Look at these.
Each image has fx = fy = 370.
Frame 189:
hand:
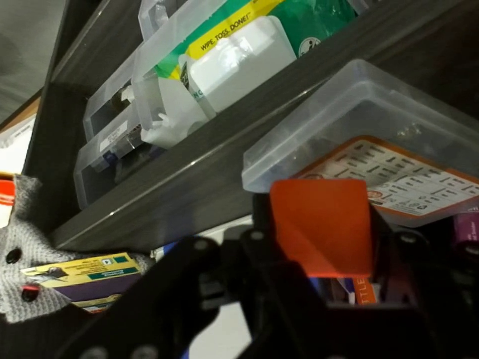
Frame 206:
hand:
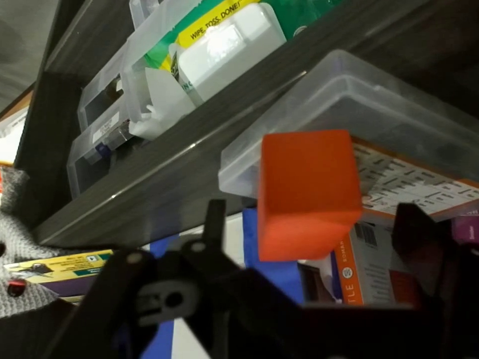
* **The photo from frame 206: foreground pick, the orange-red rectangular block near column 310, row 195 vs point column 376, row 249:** the orange-red rectangular block near column 310, row 195
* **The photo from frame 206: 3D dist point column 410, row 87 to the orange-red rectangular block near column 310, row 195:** 3 inches
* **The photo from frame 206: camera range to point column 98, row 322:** 3 inches
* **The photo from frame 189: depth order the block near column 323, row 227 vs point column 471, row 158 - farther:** point column 471, row 158
